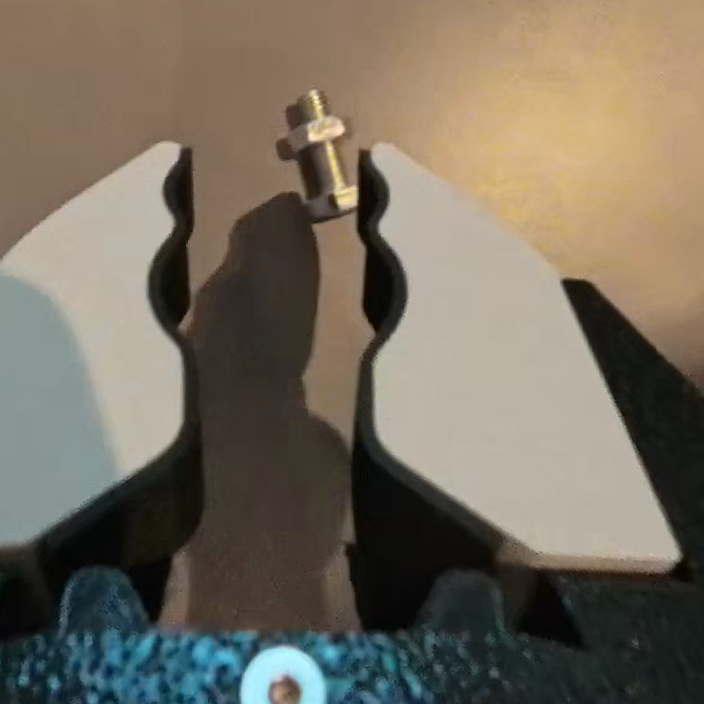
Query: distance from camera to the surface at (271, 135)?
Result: Approx. 171 mm
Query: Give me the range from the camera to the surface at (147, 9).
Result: Approx. 162 mm
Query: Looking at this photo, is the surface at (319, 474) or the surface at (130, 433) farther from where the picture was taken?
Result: The surface at (319, 474)
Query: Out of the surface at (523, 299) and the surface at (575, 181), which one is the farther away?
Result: The surface at (575, 181)
